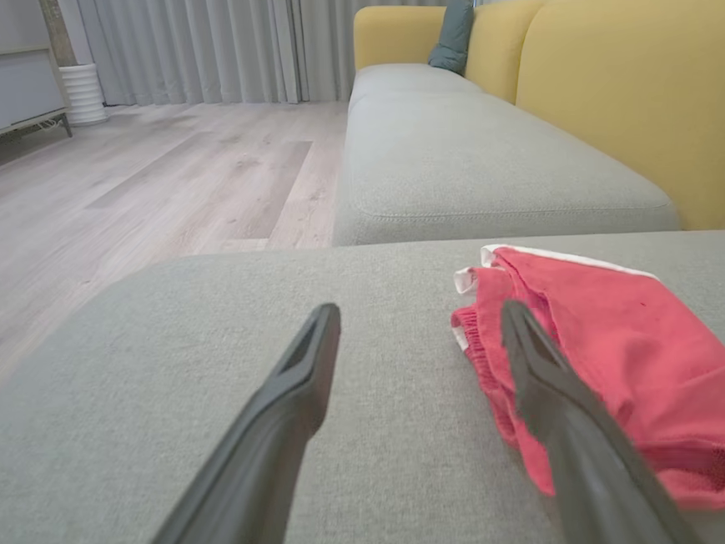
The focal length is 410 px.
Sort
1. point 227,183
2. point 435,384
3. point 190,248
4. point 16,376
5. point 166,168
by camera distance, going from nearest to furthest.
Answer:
point 435,384 < point 16,376 < point 190,248 < point 227,183 < point 166,168

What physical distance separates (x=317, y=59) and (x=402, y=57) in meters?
1.154

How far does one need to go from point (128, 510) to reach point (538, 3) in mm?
1760

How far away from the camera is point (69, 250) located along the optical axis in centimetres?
131.6

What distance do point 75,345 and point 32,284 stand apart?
3.420 ft

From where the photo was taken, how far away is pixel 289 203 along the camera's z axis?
1548 millimetres

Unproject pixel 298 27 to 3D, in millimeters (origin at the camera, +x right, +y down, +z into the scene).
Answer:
(-501, -1932, 3314)

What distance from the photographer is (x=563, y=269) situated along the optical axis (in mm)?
246

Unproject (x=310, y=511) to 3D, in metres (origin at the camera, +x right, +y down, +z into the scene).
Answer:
(-0.024, 0.113, 0.194)

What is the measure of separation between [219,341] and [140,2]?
3.933 m

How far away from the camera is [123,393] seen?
279mm

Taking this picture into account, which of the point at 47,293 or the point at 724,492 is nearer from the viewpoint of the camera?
the point at 724,492

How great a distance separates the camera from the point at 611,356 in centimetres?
18.3

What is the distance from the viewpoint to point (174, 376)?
285 mm

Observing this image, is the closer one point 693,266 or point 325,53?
point 693,266

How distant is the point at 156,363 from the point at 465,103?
45.68 inches

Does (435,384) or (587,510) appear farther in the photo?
(435,384)

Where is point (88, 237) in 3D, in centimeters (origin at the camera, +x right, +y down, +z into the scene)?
(-86.1, -10.9, 139.2)

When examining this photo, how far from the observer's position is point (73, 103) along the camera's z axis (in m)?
2.817

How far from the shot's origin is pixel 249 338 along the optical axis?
1.020 feet

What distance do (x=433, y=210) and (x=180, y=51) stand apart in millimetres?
3617

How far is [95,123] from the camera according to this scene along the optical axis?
2967 millimetres

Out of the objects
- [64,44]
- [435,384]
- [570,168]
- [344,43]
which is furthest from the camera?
[344,43]
